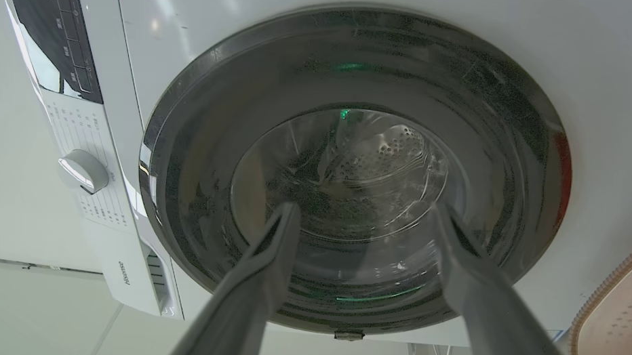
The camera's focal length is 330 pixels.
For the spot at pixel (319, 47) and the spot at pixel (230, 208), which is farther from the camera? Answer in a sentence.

Of the spot at pixel (319, 47) and the spot at pixel (230, 208), the camera is farther from the spot at pixel (230, 208).

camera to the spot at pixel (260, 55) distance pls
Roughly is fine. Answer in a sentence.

In this image, the depth of the spot at pixel (260, 55) is roughly 287 mm.

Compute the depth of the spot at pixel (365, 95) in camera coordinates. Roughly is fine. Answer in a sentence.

The spot at pixel (365, 95) sits 312 mm from the camera.

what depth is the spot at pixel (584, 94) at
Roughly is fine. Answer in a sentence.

Along the camera's viewing axis, the spot at pixel (584, 94) is 329 mm out.

